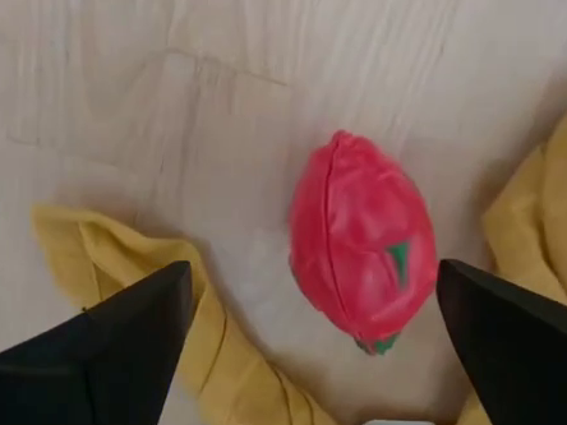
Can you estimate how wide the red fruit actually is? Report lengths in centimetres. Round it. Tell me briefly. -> 5 centimeters or so.
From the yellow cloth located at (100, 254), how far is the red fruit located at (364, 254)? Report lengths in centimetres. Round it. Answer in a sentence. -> I'd say 9 centimeters.
